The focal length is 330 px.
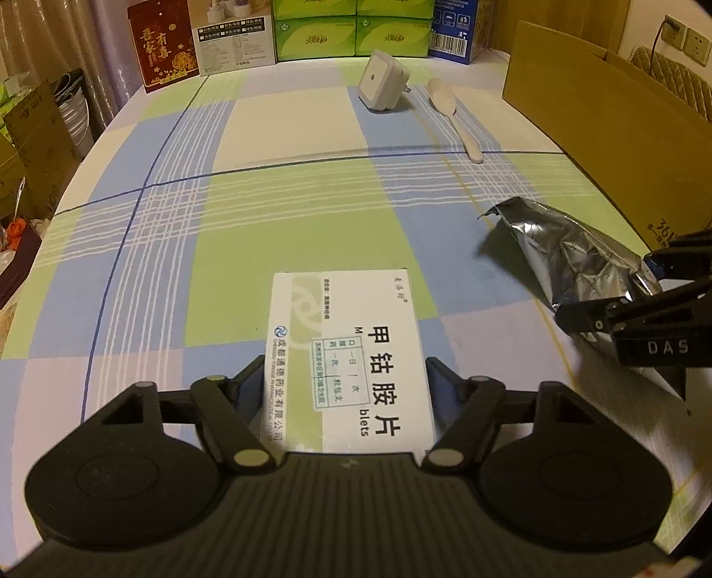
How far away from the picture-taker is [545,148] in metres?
0.317

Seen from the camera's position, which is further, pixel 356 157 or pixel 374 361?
pixel 356 157

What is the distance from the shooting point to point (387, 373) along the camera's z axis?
5.37 inches

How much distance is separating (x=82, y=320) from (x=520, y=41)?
1.807 ft

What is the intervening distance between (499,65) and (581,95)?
349 millimetres

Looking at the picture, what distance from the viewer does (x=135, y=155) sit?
301mm

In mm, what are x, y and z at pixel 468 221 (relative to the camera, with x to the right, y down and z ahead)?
(90, -47, 238)

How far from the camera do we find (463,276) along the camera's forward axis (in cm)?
20.5

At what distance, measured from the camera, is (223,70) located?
1.453 ft

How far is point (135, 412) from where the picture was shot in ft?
0.248

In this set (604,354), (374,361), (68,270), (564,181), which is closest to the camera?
(374,361)

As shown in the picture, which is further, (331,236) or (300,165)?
(300,165)

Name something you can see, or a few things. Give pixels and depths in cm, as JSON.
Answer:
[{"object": "pouch", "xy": [569, 248], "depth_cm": 16.3}, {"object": "cream plastic spoon", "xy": [450, 111], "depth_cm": 35.0}, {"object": "red box", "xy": [163, 45], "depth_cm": 36.7}, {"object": "checked tablecloth", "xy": [276, 208], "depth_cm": 24.4}, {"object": "white medicine box", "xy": [356, 320], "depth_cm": 15.2}, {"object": "white plug adapter", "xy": [382, 82], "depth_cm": 30.8}]

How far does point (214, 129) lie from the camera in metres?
0.324

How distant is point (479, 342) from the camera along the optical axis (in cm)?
17.7

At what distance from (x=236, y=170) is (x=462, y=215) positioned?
0.197 metres

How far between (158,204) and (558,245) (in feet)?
0.998

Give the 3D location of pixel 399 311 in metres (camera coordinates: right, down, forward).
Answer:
(0.024, 0.013, 0.156)
